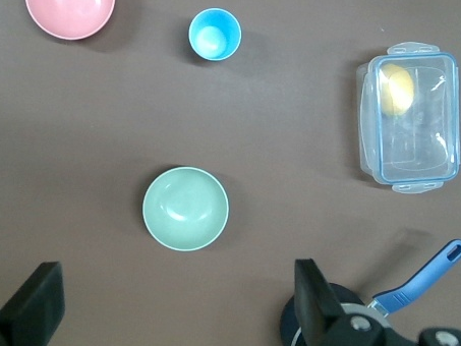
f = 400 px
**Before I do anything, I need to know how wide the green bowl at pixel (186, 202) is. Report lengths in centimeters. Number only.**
14.0

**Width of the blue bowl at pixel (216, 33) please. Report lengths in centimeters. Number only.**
8.0

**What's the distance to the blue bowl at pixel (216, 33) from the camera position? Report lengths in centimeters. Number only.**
64.3

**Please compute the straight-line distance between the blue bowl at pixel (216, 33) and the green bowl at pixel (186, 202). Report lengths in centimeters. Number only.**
28.6

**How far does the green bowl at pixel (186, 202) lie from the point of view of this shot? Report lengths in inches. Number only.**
26.3

